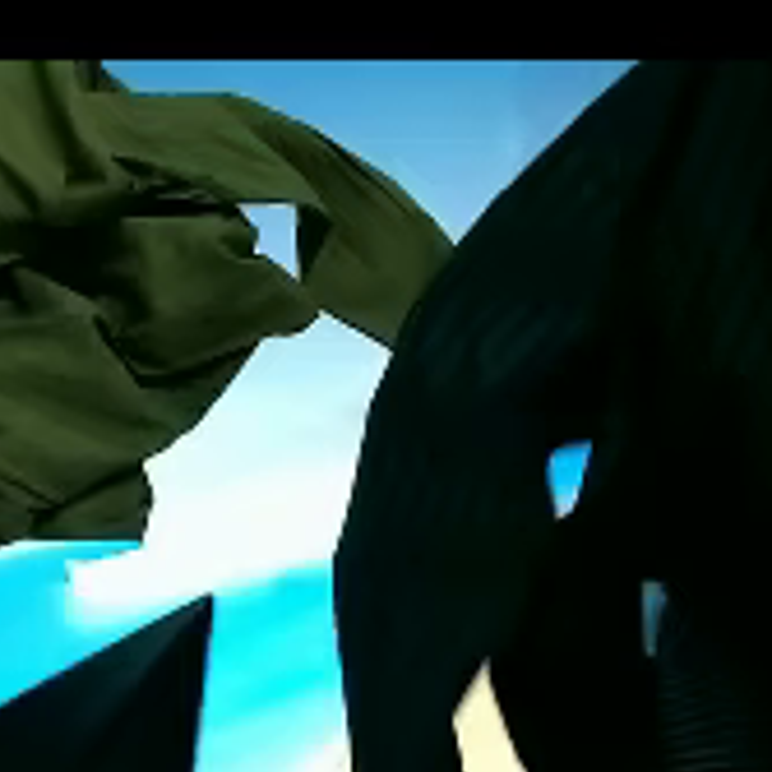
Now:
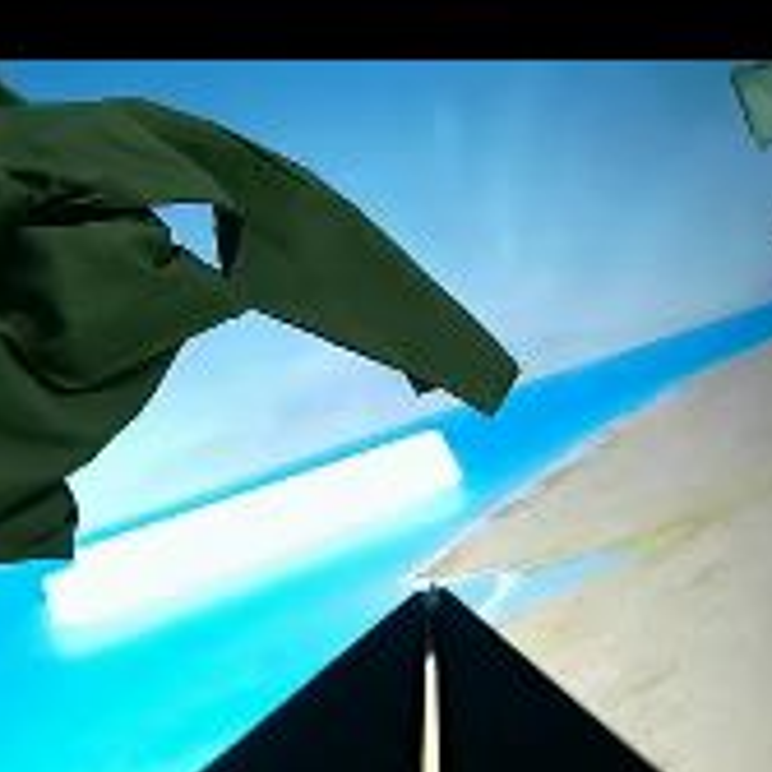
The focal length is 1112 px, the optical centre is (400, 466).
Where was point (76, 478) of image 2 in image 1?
[151, 464]
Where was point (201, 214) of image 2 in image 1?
[285, 217]
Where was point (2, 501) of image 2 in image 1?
[80, 480]
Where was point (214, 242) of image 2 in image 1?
[294, 245]
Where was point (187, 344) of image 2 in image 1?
[261, 344]
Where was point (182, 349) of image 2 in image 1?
[257, 348]
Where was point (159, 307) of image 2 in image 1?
[243, 304]
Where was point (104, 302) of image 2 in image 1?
[191, 295]
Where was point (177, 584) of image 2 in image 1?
[238, 576]
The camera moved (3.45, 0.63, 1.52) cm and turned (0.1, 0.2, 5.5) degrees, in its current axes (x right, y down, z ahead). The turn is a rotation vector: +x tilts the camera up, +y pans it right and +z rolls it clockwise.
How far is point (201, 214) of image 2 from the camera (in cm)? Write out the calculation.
Same point in image 1: (285, 217)
Lens distortion: small
Without the rotation = (285, 217) rotated by (-0.1, -0.2, -5.5) degrees = (258, 231)
Disparity in x = 258 - 201 = 57 px
Pixels from centre = 258 - 400 = -142 px
Depth = (focal length * move right - pixels from centre * move ahead) / disparity = (1112 * 3.45 - (-142) * 1.52) / 57 = (3836.4 - (-215.84)) / 57 = 4052.24 / 57 = 71.1 cm
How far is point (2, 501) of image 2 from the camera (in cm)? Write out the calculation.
Same point in image 1: (80, 480)
Lens distortion: small
Without the rotation = (80, 480) rotated by (-0.1, -0.2, -5.5) degrees = (79, 513)
Disparity in x = 79 - 2 = 77 px
Pixels from centre = 79 - 400 = -321 px
Depth = (focal length * move right - pixels from centre * move ahead) / disparity = (1112 * 3.45 - (-321) * 1.52) / 77 = (3836.4 - (-487.92)) / 77 = 4324.32 / 77 = 56.2 cm
